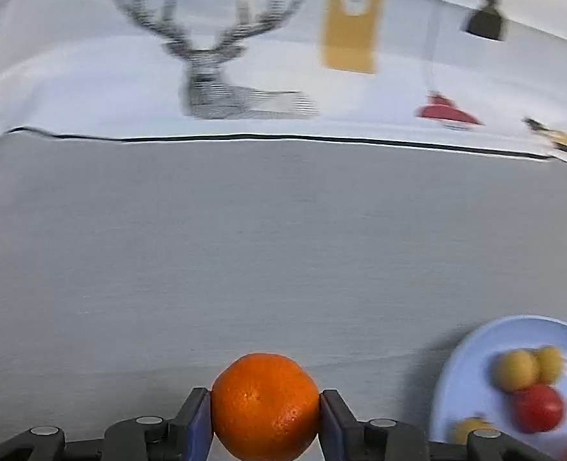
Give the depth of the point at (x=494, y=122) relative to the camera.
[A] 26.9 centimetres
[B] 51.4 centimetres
B
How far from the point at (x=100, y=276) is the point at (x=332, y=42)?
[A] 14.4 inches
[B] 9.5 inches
A
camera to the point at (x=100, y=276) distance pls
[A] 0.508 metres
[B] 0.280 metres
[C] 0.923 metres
B
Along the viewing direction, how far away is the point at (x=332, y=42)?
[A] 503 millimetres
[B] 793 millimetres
A
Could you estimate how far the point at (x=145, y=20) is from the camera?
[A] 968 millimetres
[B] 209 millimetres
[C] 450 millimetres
C
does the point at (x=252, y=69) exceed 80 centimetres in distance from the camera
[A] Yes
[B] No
B
